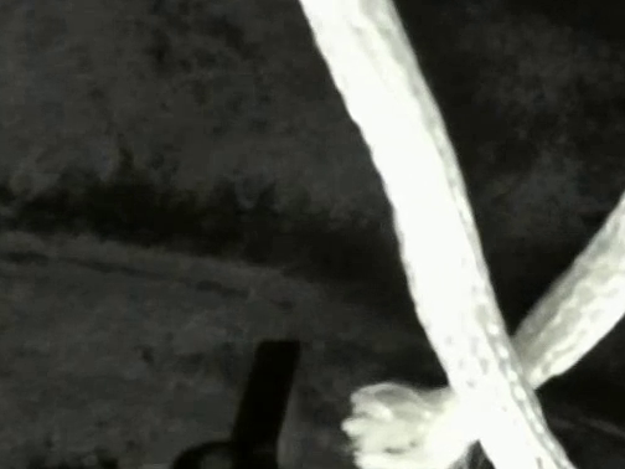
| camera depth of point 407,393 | 0.192 meters |
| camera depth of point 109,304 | 0.197 meters |
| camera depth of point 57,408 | 0.212 meters |
